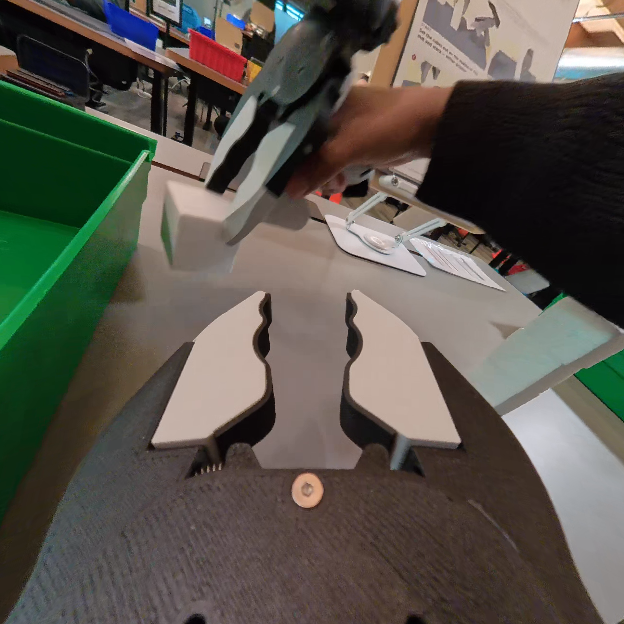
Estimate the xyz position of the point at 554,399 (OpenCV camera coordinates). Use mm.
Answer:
(370, 134, 400)

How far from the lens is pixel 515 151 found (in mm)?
160

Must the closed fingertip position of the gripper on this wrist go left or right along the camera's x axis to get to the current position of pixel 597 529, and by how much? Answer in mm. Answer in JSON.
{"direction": "right", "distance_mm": 271}

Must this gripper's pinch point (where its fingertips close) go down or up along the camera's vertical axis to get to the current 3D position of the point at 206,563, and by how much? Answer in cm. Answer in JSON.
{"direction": "down", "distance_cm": 4.9}

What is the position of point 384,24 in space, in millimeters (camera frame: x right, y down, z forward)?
(45, -177, 162)

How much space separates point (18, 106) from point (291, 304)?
26.9cm

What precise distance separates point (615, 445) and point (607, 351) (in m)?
0.263

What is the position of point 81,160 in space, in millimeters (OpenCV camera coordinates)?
(-197, -130, 224)

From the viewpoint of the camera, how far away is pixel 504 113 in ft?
0.527

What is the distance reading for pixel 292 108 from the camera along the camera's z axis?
0.167 meters

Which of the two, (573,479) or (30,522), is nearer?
(30,522)

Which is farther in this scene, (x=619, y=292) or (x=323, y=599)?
(x=619, y=292)

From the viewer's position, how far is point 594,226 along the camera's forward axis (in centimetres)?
14.6

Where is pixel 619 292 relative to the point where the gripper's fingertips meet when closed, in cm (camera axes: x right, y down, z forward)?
(18.5, -0.2, 1.2)

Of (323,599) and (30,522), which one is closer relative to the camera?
(323,599)

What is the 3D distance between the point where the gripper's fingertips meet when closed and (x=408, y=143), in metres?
0.140

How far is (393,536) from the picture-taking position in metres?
0.044

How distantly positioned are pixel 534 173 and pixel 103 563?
234 millimetres

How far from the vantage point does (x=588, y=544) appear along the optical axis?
0.757ft

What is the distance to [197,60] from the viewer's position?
1314 mm

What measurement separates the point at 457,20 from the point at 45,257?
0.578 m

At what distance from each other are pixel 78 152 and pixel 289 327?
9.31 inches

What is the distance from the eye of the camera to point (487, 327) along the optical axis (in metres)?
0.505

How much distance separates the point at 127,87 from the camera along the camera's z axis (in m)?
1.347

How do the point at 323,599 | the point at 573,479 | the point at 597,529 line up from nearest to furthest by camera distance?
the point at 323,599 < the point at 597,529 < the point at 573,479

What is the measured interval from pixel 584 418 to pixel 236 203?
560 mm

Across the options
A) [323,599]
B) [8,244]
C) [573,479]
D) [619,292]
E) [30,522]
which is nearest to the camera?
[323,599]
